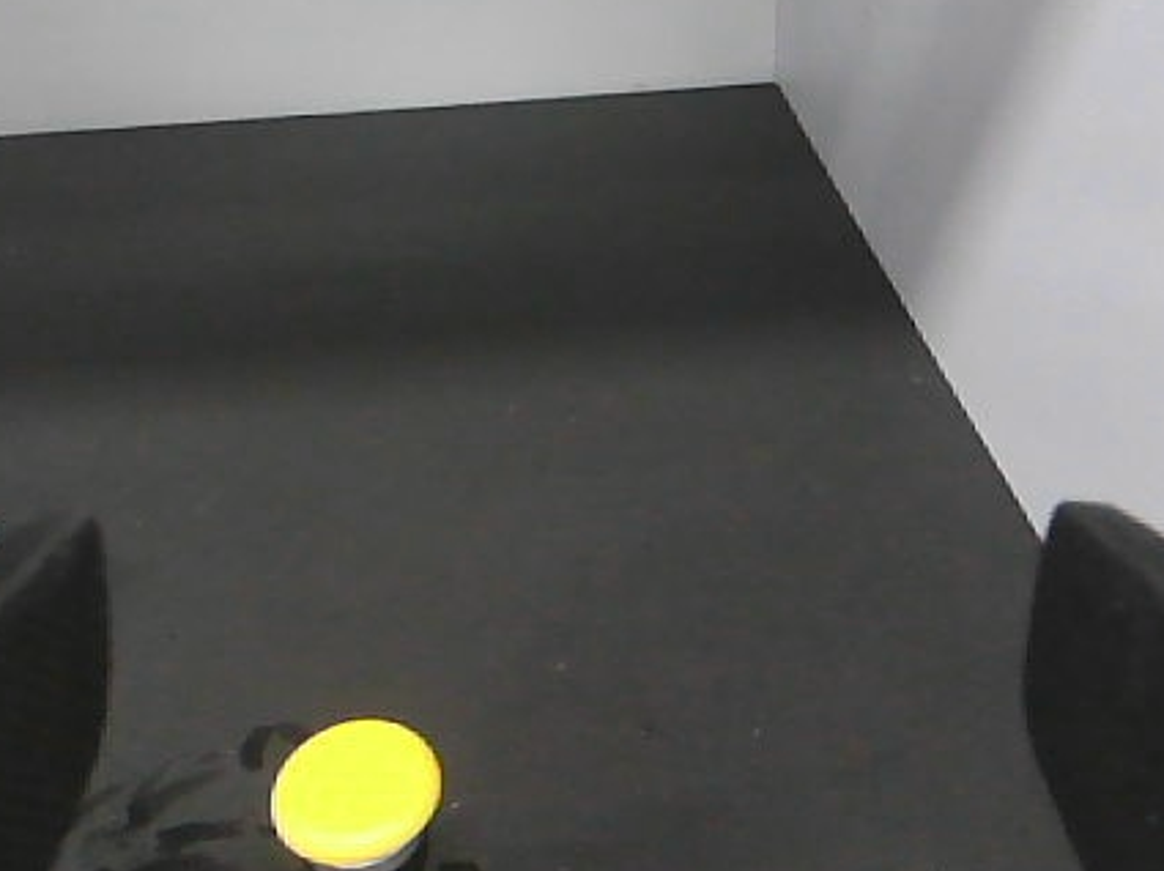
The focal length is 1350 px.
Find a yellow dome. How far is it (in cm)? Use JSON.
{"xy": [360, 790], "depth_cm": 31.2}
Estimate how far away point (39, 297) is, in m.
0.674
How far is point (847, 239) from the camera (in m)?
0.685
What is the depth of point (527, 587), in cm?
47.5
